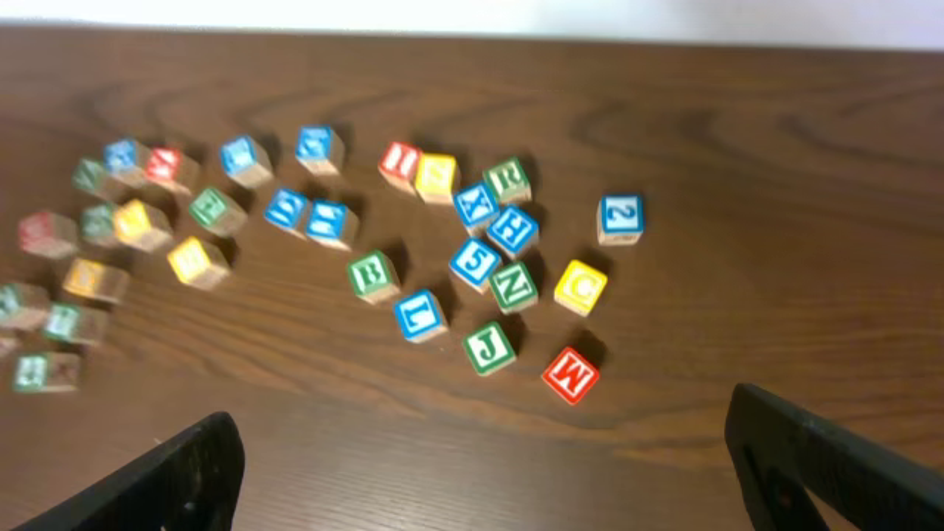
width of the wooden block at (581, 285) more than 1cm?
=> yes
For the wooden block at (581, 285), the stationary target, which direction must the blue block at (286, 207) be moved horizontally in the image?
=> right
Pretend the robot grabs the wooden block at (581, 285) and brings it to the yellow block at (188, 258). Does the gripper carry it left or right in the frame?
=> left
